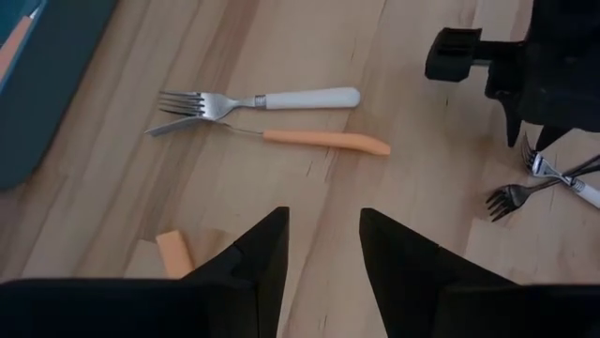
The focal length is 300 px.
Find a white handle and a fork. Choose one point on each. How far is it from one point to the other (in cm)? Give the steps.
White handle: at (334, 98), depth ≈ 26.9 cm
Fork: at (540, 168), depth ≈ 29.2 cm
Offset across the image ≈ 21.3 cm
Depth offset = 29.2 - 26.9 = 2.3 cm
Distance = sqrt(offset across the image^2 + depth offset^2) = sqrt(21.3^2 + 2.3^2) = 21.4 cm
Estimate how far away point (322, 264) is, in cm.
25.7
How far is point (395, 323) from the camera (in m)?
0.077
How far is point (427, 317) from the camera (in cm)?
6.2
